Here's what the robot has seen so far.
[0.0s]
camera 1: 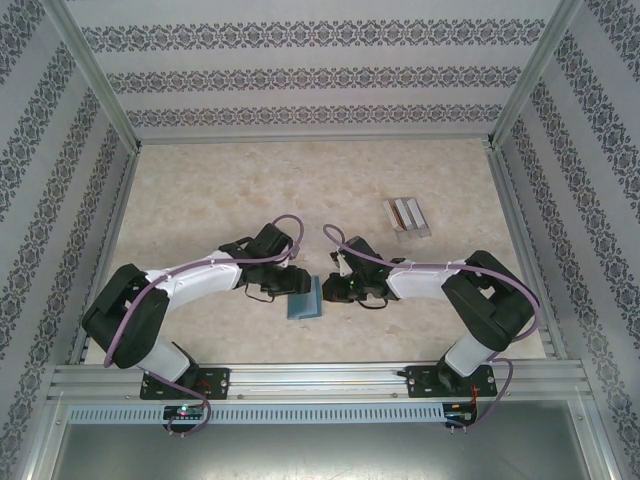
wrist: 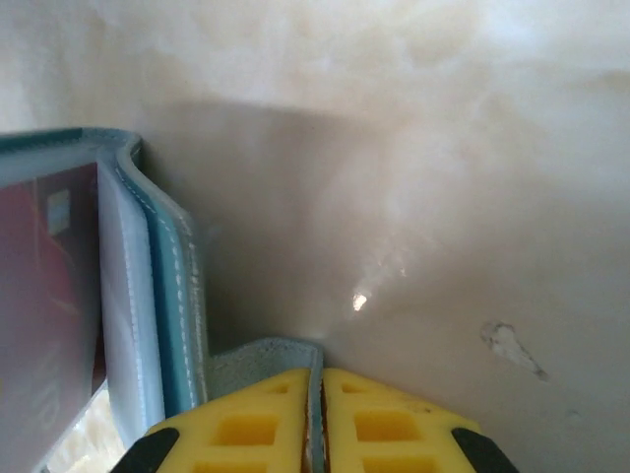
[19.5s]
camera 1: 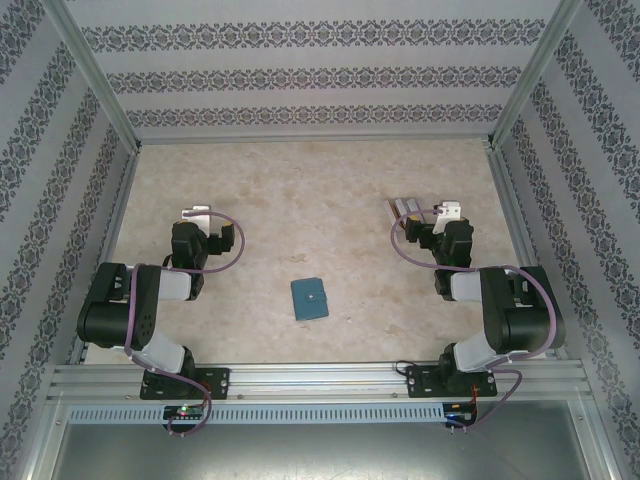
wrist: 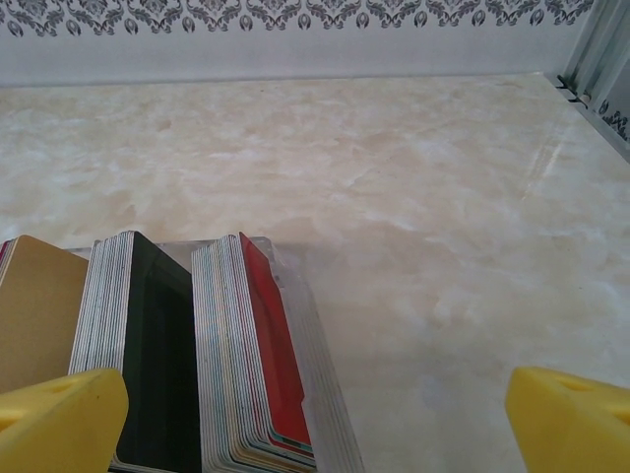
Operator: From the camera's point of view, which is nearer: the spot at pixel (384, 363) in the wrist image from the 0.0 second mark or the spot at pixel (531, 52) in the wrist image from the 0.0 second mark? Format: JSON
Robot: {"answer": "spot at pixel (531, 52) in the wrist image from the 0.0 second mark"}
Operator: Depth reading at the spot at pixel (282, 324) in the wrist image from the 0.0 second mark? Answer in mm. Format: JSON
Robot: {"answer_mm": 99}
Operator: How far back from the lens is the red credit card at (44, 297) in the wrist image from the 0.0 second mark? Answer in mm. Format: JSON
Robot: {"answer_mm": 91}
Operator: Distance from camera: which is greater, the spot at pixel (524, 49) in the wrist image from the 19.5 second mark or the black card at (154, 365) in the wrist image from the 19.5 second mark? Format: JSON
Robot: {"answer": "spot at pixel (524, 49) in the wrist image from the 19.5 second mark"}
